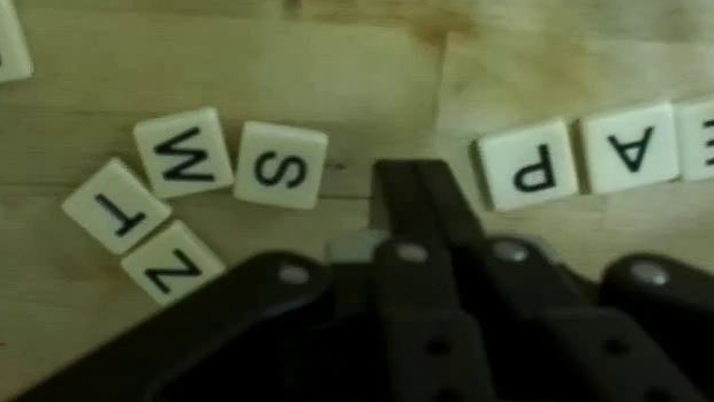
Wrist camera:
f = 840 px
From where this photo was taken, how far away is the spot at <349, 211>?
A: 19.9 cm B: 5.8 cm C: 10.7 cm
A
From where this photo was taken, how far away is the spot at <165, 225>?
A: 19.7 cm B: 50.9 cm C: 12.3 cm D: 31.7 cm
A
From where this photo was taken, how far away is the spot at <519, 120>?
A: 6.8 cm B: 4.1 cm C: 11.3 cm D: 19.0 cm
D
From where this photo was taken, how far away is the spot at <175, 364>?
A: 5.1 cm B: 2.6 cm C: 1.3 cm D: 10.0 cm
D
